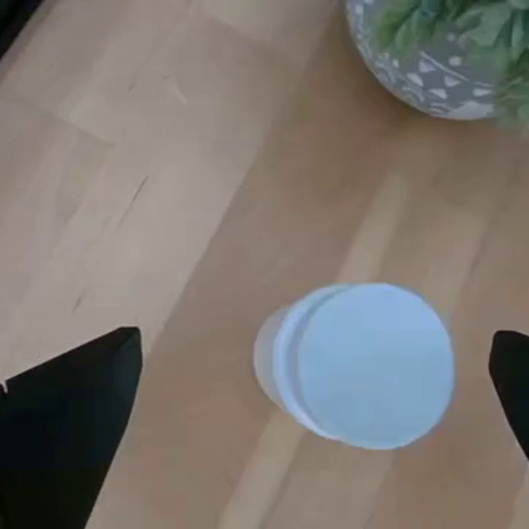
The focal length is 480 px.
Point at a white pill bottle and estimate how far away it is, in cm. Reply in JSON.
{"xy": [368, 369], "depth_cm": 10.2}
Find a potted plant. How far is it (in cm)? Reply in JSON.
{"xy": [522, 52], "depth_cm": 11.9}
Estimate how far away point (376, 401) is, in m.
0.101
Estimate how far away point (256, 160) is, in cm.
18.4
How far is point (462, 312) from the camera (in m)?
0.182
